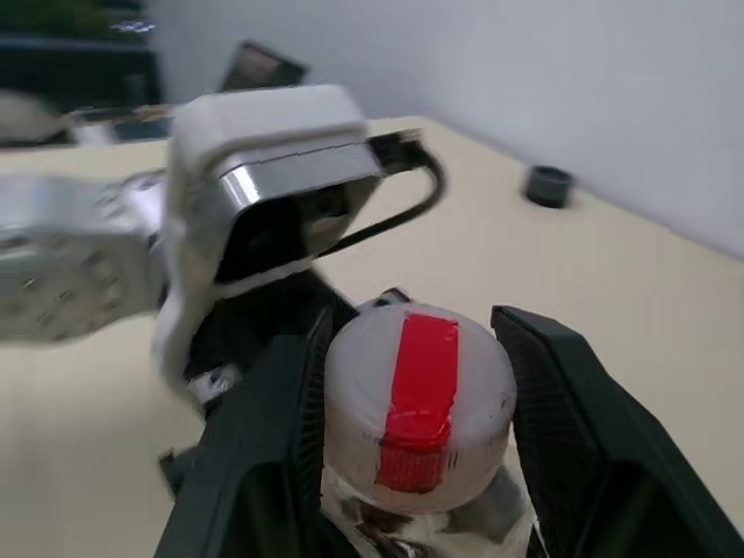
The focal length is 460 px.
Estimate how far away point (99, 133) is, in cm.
103.3
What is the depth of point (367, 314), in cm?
9.8
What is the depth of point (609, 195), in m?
0.651
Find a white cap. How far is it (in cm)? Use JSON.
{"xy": [422, 388], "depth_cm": 8.2}
